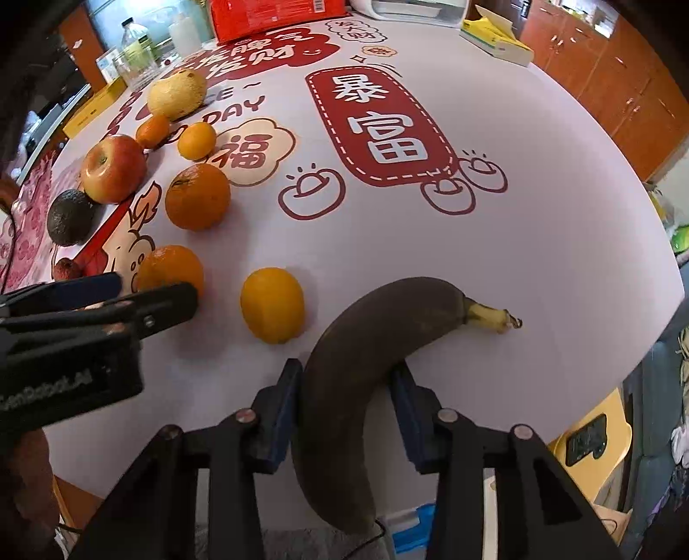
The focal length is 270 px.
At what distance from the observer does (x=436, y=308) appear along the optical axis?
0.367ft

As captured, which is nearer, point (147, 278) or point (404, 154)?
point (147, 278)

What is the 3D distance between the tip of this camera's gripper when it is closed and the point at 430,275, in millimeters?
68

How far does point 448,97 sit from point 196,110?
27.7 centimetres

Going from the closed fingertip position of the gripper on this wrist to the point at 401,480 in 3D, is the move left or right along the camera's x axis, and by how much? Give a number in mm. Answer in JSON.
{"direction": "right", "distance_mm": 28}

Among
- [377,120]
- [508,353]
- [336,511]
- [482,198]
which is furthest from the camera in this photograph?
[377,120]

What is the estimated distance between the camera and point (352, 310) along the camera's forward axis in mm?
113

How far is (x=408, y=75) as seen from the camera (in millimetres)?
215

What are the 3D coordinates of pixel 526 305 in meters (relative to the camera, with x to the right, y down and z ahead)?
(0.112, 0.005, 0.135)

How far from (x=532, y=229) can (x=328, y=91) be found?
222 millimetres

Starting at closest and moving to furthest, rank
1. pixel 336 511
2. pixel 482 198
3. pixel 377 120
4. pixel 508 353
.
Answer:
pixel 336 511 < pixel 508 353 < pixel 482 198 < pixel 377 120

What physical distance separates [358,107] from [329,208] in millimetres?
122

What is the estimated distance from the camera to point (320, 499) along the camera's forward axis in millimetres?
91

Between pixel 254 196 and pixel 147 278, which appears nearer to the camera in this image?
pixel 147 278

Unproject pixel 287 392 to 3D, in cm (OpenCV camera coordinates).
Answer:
(-2.2, 3.6, 9.4)

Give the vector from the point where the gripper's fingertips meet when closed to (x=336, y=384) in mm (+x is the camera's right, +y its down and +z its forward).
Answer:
(-5, -2, -29)

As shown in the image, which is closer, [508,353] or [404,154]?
[508,353]

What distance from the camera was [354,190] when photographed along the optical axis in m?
0.159

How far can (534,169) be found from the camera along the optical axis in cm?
17.0

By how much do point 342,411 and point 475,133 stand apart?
23.8cm

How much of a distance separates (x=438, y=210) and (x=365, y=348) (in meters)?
0.104

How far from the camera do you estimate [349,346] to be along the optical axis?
0.343ft

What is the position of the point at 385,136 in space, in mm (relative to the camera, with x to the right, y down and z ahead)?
(31, -125, 177)

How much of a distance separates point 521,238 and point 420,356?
0.361ft

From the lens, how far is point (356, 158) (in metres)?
0.169

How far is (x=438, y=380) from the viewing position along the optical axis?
0.124 metres

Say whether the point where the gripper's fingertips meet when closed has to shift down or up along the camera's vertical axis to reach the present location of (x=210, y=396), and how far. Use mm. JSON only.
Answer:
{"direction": "down", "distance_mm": 18}
